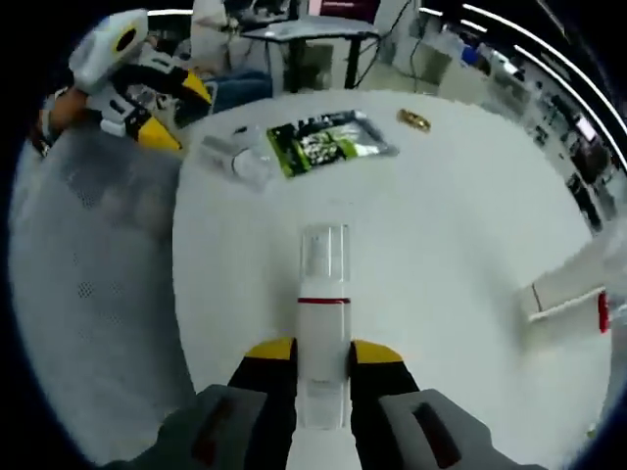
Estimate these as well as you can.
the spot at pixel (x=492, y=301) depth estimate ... 6.7 inches
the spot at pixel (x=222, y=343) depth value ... 5.8 inches
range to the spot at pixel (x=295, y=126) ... 10.4 inches
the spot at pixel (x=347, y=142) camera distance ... 9.8 inches
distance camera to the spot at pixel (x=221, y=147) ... 8.1 inches
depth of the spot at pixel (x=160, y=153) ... 8.1 inches
